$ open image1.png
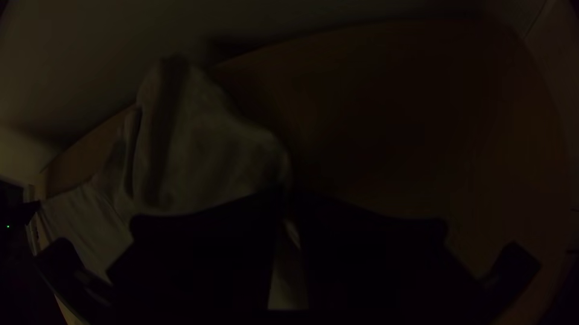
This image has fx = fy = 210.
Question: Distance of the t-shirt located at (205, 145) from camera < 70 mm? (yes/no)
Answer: No.

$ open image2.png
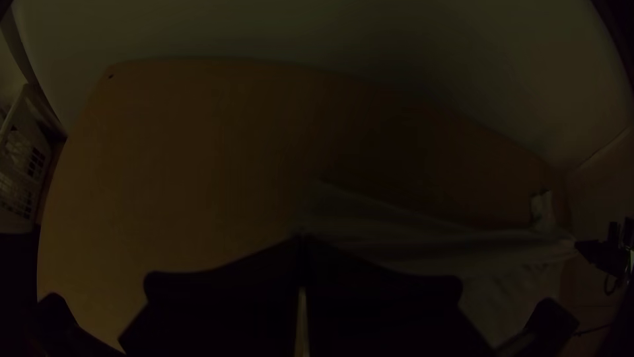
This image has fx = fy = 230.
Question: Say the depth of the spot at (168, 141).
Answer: 188 mm.

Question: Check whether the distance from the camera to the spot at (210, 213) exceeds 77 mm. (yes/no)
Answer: Yes.

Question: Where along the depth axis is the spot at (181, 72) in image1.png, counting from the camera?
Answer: 136 mm.

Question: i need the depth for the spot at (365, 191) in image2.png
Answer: 202 mm.

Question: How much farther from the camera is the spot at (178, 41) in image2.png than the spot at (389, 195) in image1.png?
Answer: 121 mm.

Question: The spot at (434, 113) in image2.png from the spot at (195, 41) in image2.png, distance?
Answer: 337 mm.

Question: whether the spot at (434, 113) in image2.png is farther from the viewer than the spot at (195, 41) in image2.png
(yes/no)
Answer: Yes.

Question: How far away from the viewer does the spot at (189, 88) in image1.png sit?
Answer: 128 mm.

